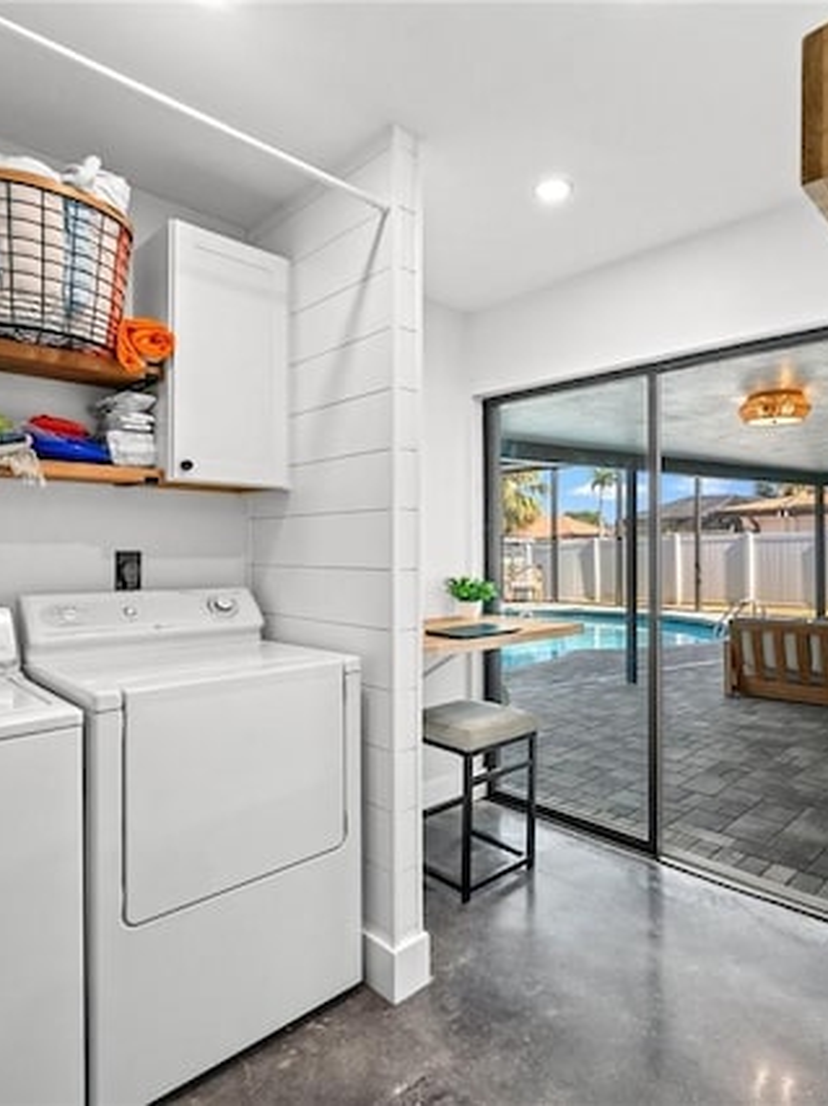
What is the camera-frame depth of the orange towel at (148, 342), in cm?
202.6
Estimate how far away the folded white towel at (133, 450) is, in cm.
209.0
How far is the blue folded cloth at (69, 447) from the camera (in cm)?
200.0
